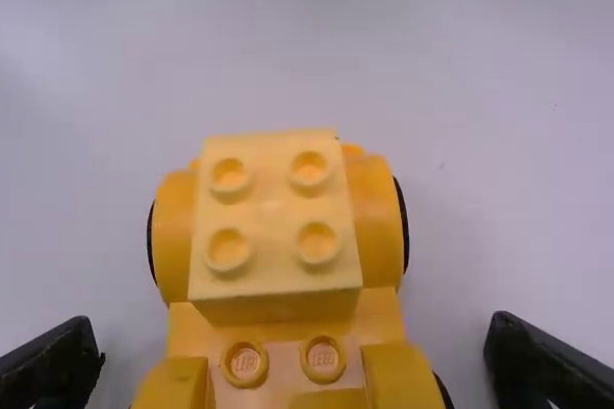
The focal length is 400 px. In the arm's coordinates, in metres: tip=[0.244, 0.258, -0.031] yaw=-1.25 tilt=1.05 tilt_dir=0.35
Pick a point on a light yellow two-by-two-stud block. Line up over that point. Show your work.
Light yellow two-by-two-stud block: at (272, 212)
Going straight down, the gripper lands at: (291, 338)
Error right in the picture: about -0.002 m
Error up in the picture: about 0.017 m
Picture right, in the arm's axes = (cos(yaw), sin(yaw)) = (cos(-1.25), sin(-1.25)) = (0.315, -0.949)
Picture up, in the arm's axes = (-sin(yaw), cos(yaw)) = (0.949, 0.315)
Move = error right * picture right + error up * picture up = -0.002 * (0.315, -0.949) + 0.017 * (0.949, 0.315) = (0.016, 0.007) m
Target = tip + move = (0.244, 0.258) + (0.016, 0.007) = (0.260, 0.265) m
Distance to move = sqrt(0.016^2 + 0.007^2) = 0.017 m
Lined up already (within 0.02 m)? 0.017 < 0.02, so yes
